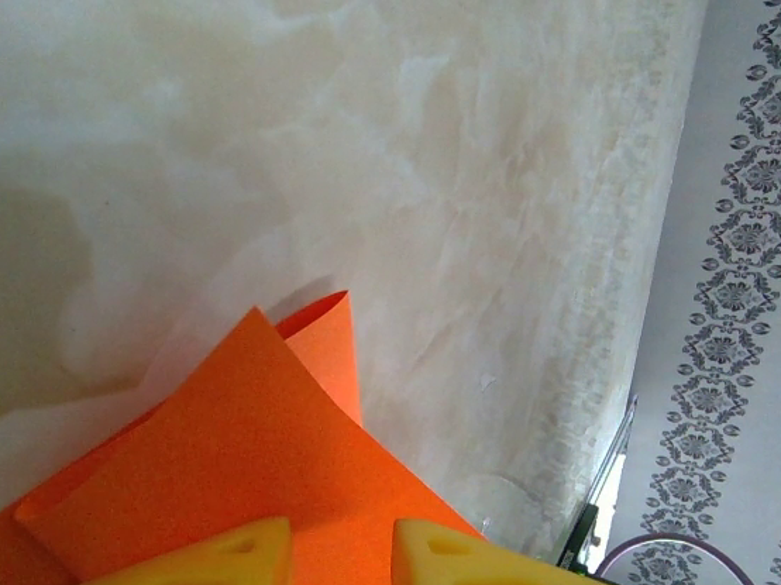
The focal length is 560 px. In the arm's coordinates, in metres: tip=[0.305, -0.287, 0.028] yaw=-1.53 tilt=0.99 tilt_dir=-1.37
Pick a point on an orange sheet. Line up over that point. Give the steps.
Orange sheet: pixel (258, 437)
Where the gripper would land: (316, 534)
Error right in the image ≈ -0.010 m
Error up in the image ≈ 0.022 m
Image right, in the arm's axes = (cos(yaw), sin(yaw)) = (cos(-1.53), sin(-1.53)) = (0.041, -0.999)
Image up, in the arm's axes = (-sin(yaw), cos(yaw)) = (0.999, 0.041)
Move = error right × image right + error up × image up = -0.010 × (0.041, -0.999) + 0.022 × (0.999, 0.041) = (0.022, 0.011) m
Target = tip + move = (0.305, -0.287) + (0.022, 0.011) = (0.327, -0.276) m
Distance to move = √(0.022² + 0.011²) = 0.025 m
Lined up already (within 0.02 m)? 0.025 ≥ 0.02, so no
